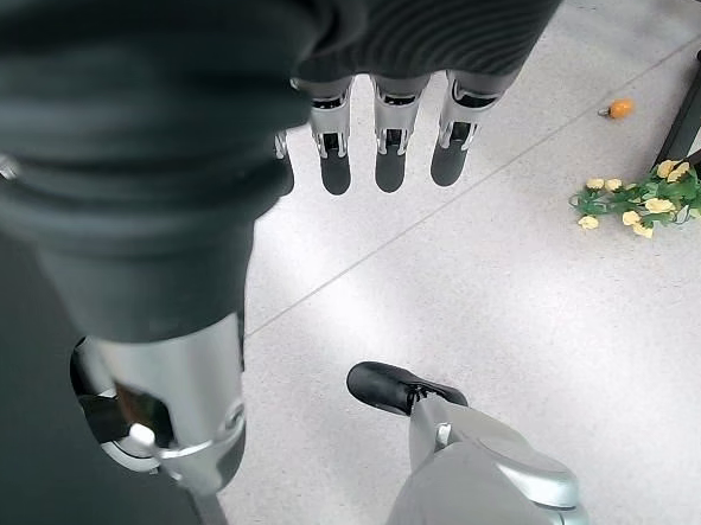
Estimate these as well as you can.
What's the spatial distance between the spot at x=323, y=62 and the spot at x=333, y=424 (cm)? 59.3
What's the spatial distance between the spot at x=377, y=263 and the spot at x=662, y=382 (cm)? 47.4
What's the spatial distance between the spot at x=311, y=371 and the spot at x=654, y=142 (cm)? 72.6
